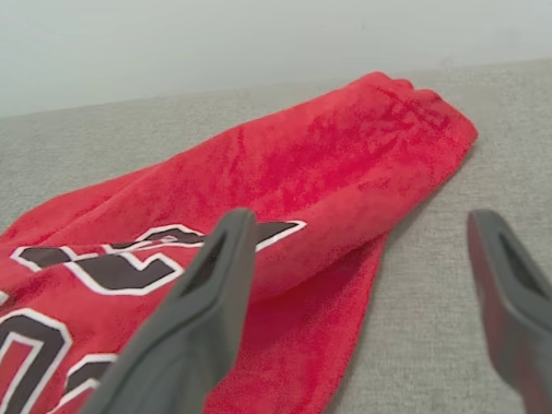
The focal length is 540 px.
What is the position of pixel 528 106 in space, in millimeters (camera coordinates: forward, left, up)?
(336, -168, 68)

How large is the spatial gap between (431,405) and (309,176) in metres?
0.137

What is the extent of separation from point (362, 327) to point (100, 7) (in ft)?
1.840

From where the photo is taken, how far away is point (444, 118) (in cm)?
31.3

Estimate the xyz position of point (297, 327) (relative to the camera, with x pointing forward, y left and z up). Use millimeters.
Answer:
(242, -10, -54)

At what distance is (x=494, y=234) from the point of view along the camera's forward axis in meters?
0.094

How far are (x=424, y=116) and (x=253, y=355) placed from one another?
172mm

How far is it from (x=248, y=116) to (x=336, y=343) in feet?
0.754

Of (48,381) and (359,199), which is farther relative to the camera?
(359,199)

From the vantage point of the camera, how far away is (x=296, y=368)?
0.226 m

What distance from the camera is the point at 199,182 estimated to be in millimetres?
286

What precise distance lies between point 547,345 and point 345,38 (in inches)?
22.74

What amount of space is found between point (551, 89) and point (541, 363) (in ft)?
1.103

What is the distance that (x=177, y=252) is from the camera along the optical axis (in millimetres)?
205

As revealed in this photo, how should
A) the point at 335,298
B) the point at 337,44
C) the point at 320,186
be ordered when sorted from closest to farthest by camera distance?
the point at 335,298
the point at 320,186
the point at 337,44

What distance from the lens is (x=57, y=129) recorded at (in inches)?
18.90

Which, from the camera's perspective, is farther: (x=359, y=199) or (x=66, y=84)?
(x=66, y=84)

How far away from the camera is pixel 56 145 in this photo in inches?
17.73

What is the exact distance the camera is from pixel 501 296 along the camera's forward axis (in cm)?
8.2

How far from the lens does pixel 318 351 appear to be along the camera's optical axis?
23.0 cm

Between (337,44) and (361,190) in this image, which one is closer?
(361,190)

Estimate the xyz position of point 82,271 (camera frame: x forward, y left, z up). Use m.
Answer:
(0.200, 0.067, -0.022)

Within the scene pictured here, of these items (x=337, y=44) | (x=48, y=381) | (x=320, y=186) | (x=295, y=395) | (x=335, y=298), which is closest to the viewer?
(x=48, y=381)
